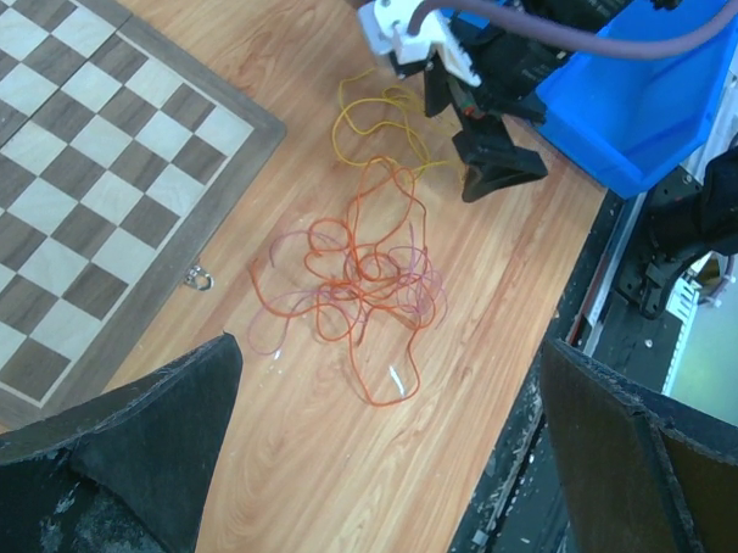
> How far apart are the fingertips and the small metal clasp, in meters? Digits only.
0.301
